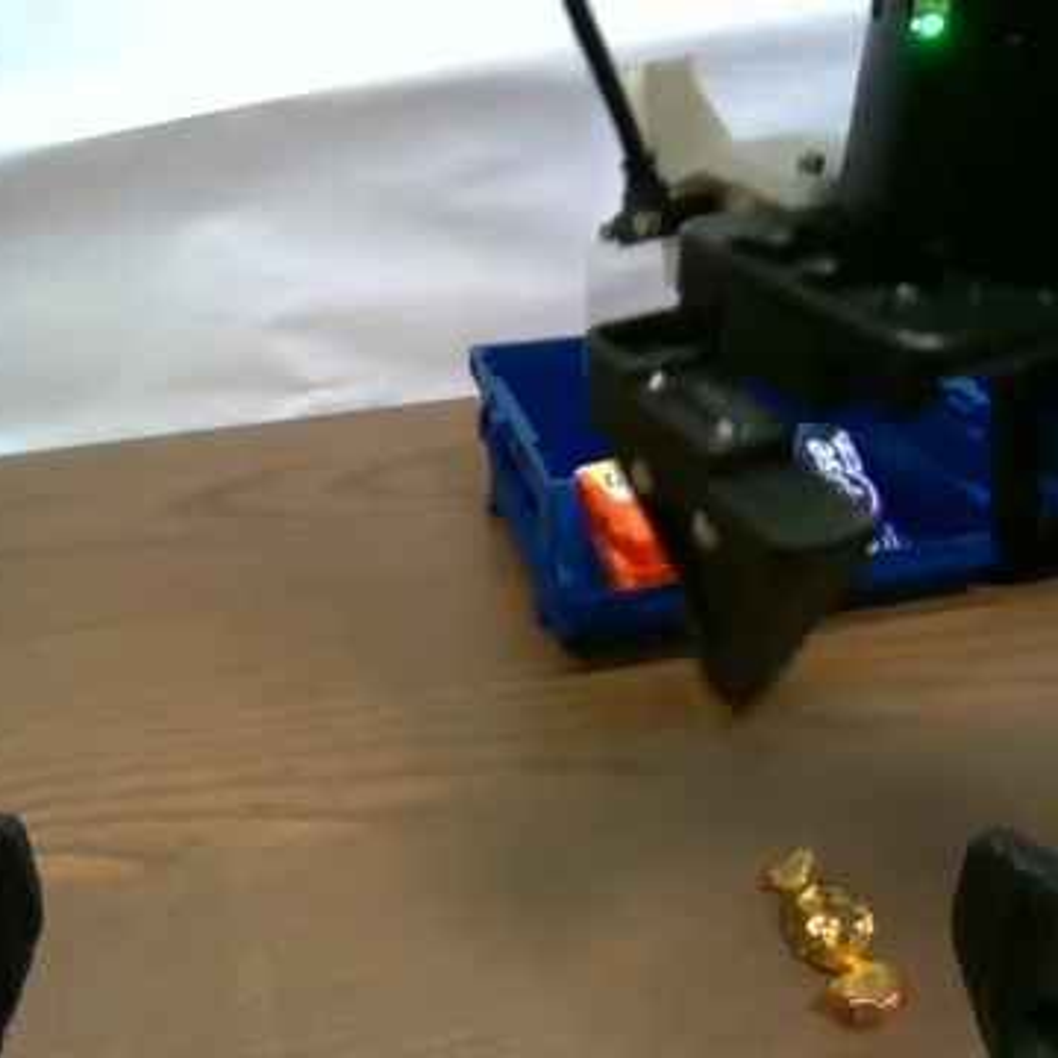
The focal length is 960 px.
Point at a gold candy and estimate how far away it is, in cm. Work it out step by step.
Location: (827, 915)
Edges: (802, 959), (872, 916)
Size in pixels = sqrt((872 - 802)**2 + (959 - 916)**2) = 82 px
True size ~ 2.4 cm
Depth = focal length * true size / size in pixels = 960 * 2.4 / 82 = 28.1 cm
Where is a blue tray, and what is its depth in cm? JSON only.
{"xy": [924, 451], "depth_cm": 43.5}
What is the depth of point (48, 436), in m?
0.596
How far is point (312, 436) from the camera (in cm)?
59.3
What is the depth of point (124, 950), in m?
0.285
